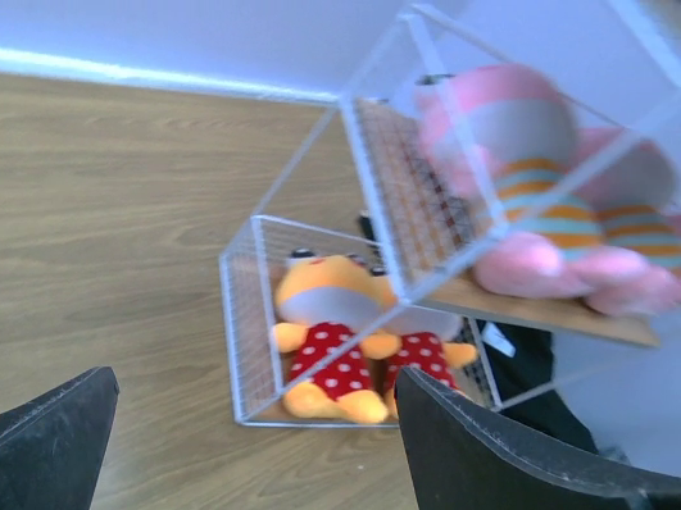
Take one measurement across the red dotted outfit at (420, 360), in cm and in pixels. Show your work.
Physical size: about 6.3 cm
Endpoints: (387, 361), (445, 360)
Apparent size = sqrt((445 - 387)^2 + (361 - 360)^2) = 58 px
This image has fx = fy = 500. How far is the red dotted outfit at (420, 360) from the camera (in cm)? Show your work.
Distance = focal length * physical size / apparent size = 500 * 6.3 / 58 = 54.3 cm
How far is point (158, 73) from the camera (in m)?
0.662
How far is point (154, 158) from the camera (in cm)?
59.5
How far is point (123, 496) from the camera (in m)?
0.404
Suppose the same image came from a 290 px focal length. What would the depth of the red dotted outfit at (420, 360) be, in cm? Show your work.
Distance = focal length * physical size / apparent size = 290 * 6.3 / 58 = 31.5 cm
